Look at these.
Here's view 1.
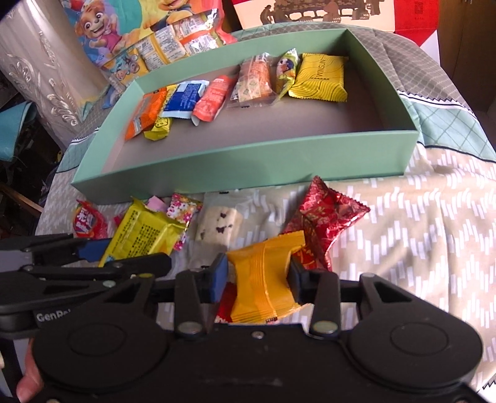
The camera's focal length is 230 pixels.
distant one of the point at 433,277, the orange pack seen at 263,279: The point at 433,277.
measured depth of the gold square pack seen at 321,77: 246mm.
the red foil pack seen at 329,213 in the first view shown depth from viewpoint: 168mm.
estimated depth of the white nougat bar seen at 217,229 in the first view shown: 198mm.
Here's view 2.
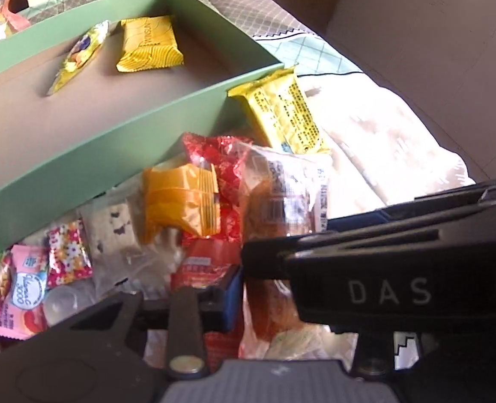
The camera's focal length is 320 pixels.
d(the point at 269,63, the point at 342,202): 137mm.
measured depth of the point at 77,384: 50mm.
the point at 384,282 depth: 67mm.
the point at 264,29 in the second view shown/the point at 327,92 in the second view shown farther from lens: The point at 264,29 in the second view shown.
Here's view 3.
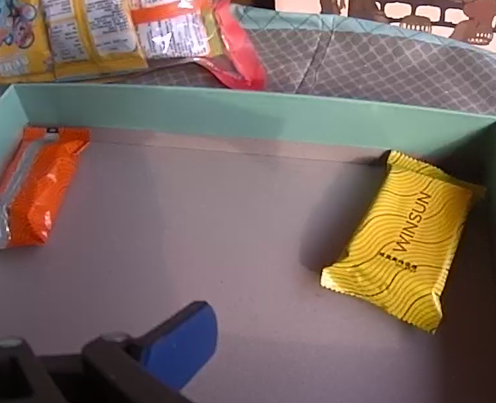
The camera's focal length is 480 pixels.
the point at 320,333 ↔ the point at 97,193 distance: 190mm.
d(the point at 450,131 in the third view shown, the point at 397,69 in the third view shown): 135mm.
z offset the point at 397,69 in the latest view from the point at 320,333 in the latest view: 156mm.
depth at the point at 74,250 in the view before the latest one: 202mm.
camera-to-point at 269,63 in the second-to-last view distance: 263mm.
